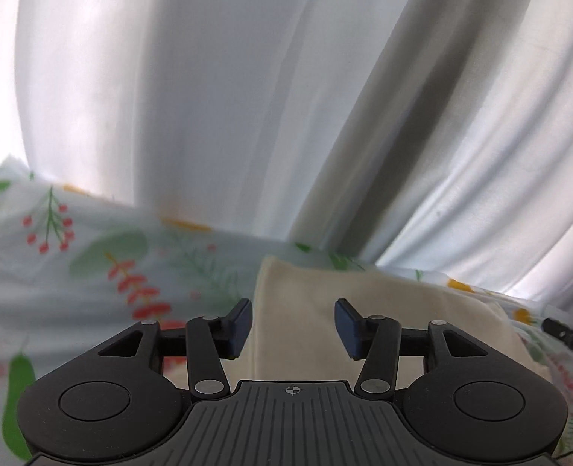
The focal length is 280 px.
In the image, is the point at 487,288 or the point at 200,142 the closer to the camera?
the point at 200,142

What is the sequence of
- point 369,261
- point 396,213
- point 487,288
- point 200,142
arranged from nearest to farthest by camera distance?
point 200,142 → point 396,213 → point 369,261 → point 487,288

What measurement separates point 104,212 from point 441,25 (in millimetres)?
381

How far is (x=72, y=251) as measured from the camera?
213 millimetres

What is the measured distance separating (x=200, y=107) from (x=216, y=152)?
0.165 feet

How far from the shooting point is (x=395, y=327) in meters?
0.092

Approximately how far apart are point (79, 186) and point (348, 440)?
0.386m

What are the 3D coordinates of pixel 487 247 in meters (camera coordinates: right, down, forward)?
(0.323, 0.022, 0.369)

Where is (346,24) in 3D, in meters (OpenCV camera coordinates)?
(0.048, -0.170, 0.179)

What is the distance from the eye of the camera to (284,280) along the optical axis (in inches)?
10.82

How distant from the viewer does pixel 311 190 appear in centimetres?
29.0

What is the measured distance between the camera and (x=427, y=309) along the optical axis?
289mm

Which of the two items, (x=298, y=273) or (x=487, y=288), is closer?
(x=298, y=273)

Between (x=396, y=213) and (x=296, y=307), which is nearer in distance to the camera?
(x=296, y=307)

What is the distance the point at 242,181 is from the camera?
0.295 m

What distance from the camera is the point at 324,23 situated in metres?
0.182

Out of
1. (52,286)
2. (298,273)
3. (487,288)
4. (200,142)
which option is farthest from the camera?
(487,288)

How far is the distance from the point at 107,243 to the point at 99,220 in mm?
37

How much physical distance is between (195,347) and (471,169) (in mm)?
334

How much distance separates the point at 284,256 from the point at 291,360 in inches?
5.05

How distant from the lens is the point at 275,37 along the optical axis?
0.194 m

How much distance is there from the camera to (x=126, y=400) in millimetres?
49

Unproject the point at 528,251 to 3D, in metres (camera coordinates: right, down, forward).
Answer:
(0.434, 0.031, 0.364)
